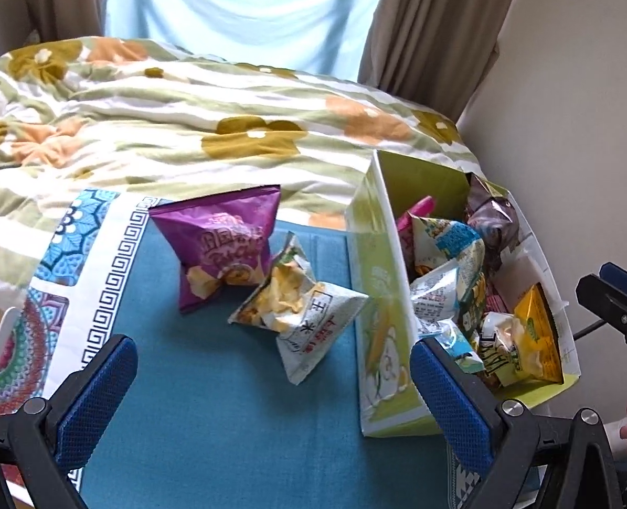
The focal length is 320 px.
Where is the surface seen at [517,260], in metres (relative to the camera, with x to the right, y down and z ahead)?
(0.275, 0.010, 0.371)

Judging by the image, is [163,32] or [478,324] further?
[163,32]

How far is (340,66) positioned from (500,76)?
2.443 ft

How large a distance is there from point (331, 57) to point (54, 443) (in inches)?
62.03

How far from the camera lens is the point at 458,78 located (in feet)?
4.004

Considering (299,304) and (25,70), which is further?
(25,70)

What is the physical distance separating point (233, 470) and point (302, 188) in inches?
24.20

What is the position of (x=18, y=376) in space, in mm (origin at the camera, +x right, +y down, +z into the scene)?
(-316, 139, 222)

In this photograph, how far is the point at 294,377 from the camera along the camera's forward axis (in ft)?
1.058

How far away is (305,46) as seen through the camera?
1241 mm

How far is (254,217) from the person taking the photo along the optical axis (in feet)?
1.107

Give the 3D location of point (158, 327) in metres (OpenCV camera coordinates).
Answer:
(-0.168, 0.081, 0.319)

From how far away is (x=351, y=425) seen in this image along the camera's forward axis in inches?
12.33

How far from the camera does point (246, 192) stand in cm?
34.6

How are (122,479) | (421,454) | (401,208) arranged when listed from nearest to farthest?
1. (122,479)
2. (421,454)
3. (401,208)

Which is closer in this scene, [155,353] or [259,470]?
[259,470]

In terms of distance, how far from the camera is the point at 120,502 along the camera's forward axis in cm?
19.7

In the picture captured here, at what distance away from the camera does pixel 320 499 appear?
0.255 m

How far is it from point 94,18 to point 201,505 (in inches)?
60.97

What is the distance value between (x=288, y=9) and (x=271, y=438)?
1.477 meters

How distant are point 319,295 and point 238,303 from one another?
107 millimetres

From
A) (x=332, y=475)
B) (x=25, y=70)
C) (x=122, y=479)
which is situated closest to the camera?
(x=122, y=479)

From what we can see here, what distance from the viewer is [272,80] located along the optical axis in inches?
40.18
